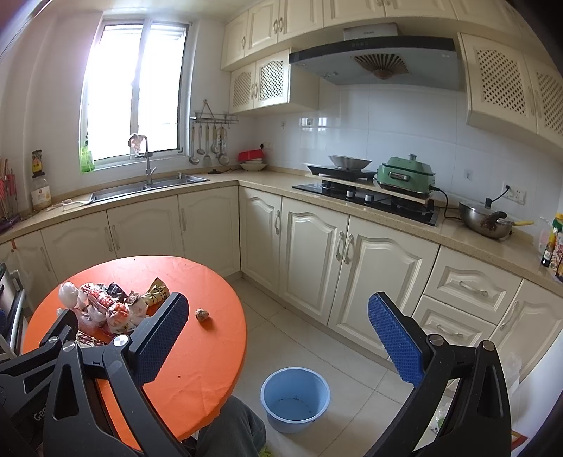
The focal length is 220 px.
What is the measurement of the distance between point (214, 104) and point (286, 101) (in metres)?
0.698

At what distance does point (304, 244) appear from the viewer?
42.61 inches

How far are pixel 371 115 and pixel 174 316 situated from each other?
1.411m

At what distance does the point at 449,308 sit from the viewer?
590 millimetres

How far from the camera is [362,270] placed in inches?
34.11

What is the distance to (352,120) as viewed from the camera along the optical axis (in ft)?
3.970

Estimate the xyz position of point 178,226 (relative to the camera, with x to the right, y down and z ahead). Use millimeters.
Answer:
(-561, -26, 1149)

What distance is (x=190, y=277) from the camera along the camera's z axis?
48.6 cm

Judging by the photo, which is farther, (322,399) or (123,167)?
(123,167)

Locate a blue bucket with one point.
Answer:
(296, 399)

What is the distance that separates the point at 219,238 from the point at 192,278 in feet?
2.974

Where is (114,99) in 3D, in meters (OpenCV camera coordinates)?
(-1.204, -0.971, 1.038)

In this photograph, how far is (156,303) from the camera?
378mm

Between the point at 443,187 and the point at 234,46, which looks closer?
the point at 443,187

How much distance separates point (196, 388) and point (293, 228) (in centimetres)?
92.8

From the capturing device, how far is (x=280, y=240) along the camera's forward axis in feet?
3.945

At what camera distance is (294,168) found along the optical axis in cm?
165.5

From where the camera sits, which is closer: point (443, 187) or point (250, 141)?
point (443, 187)
